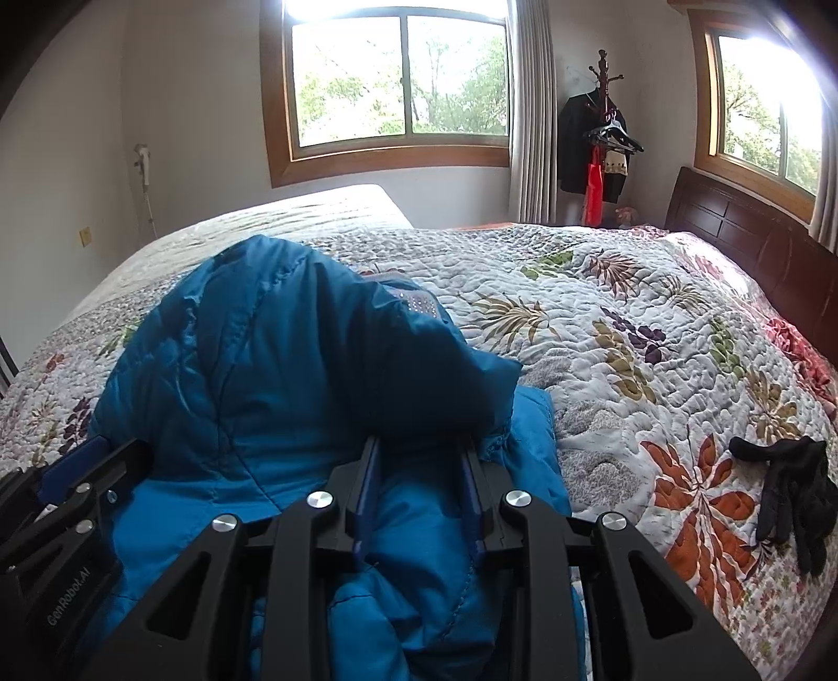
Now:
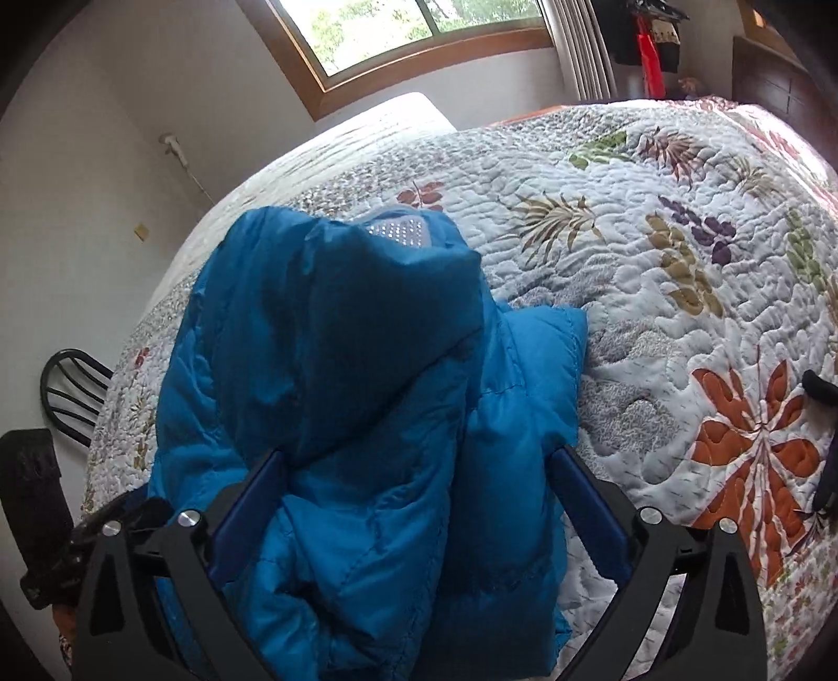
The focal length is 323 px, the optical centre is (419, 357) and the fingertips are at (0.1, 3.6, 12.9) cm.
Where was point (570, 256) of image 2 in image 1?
[531, 347]
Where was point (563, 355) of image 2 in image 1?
[547, 420]
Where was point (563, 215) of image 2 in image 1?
[522, 313]
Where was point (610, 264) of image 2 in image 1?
[566, 356]
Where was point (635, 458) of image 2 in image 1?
[607, 510]
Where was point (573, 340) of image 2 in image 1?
[548, 413]
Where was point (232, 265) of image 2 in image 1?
[248, 285]
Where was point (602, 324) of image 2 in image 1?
[563, 404]
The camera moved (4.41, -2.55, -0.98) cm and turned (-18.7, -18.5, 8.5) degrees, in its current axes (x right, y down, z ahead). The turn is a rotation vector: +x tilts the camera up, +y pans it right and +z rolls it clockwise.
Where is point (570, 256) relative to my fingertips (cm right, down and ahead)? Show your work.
Same point in image 1: (531, 347)
Lens distortion: too large to triangulate
Estimated depth ≈ 18.4 cm
Right of the camera ≈ 9.7 cm
Down from the camera ≈ -6.5 cm
From the fingertips = (right, down, depth) − fingertips = (9.7, -6.5, 18.4) − (0.1, 3.6, 12.9) = (9.6, -10.1, 5.5) cm
Between the fingers? no
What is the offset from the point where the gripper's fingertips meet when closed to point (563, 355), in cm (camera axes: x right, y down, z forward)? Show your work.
Same point in image 1: (547, 420)
Lens distortion: small
Corrected for the turn = (547, 420) rotated by (18.7, 18.5, -8.5) degrees = (693, 282)
Shift in x = 693 − 563 = 130 px
Pixels from centre = 693 − 419 = 274 px
Depth = (focal length × move right − pixels from centre × move ahead) / shift = (323 × 4.41 − 274 × (-0.98)) / 130 = (1424.43 − (-268.52)) / 130 = 1692.95 / 130 = 13.0 cm
Right of the camera ≈ 6.3 cm
Down from the camera ≈ -0.1 cm
From the fingertips = (right, down, depth) − fingertips = (6.3, -0.1, 13.0) − (0.1, 3.6, 12.9) = (6.2, -3.7, 0.1) cm
Between the fingers? no
